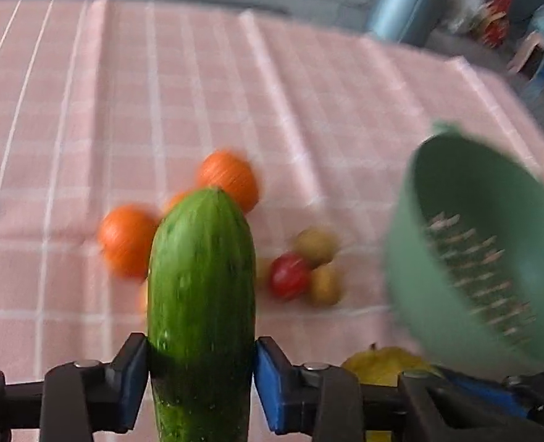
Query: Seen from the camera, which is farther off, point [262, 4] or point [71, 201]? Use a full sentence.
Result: Out of point [262, 4] and point [71, 201], the one further from the camera is point [262, 4].
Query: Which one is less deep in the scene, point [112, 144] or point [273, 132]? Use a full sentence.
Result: Out of point [112, 144] and point [273, 132], closest to the camera is point [112, 144].
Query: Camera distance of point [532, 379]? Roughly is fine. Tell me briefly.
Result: Point [532, 379] lies at roughly 18 cm from the camera.
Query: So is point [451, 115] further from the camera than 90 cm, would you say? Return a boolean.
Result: False
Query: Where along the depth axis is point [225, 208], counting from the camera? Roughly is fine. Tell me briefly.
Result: Along the camera's viewing axis, point [225, 208] is 12 cm out.
